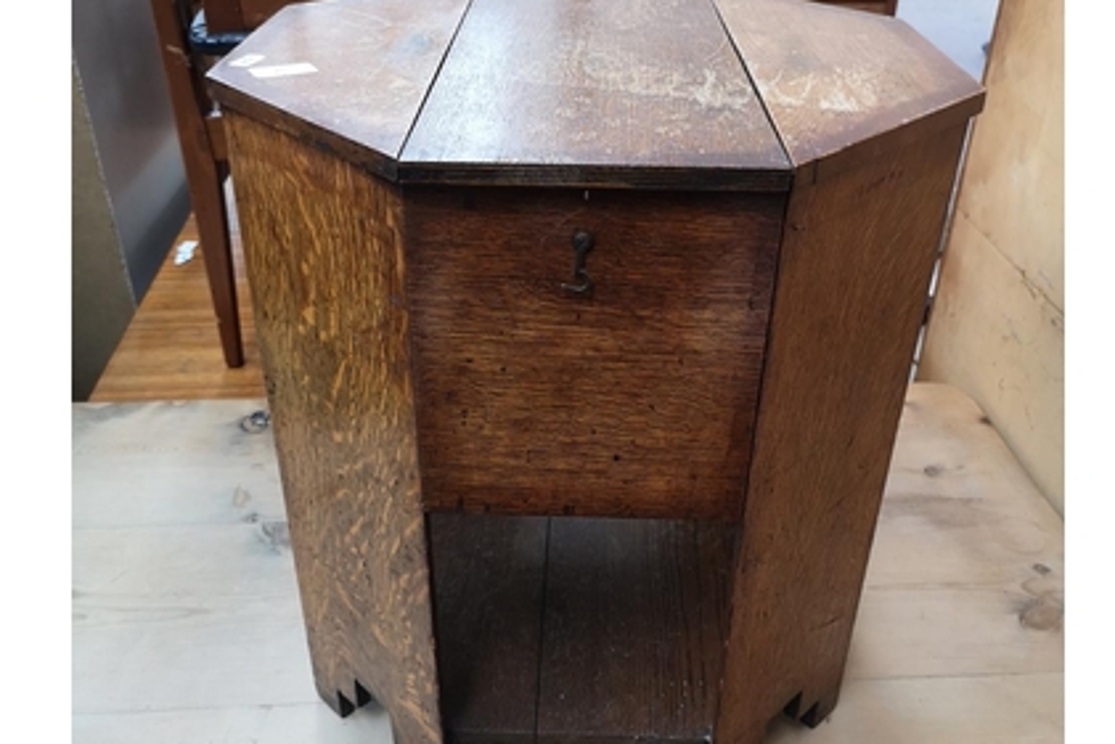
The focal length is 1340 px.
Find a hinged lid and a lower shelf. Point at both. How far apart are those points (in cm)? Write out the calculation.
Hinged lid: pixel (586, 80), depth ~ 82.2 cm
Lower shelf: pixel (581, 628), depth ~ 106.7 cm
Difference in the image plane ~ 37.9 cm
Depth difference = 106.7 - 82.2 = 24.5 cm
Distance = sqrt(difference in the image plane**2 + depth difference**2) = sqrt(37.9**2 + 24.5**2) = 45.1 cm
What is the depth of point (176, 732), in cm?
103.7
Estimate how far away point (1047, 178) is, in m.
1.254
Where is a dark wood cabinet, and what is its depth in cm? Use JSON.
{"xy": [586, 345], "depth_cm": 78.3}
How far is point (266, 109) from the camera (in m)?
0.785
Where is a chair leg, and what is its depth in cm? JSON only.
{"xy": [218, 252], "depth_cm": 141.4}
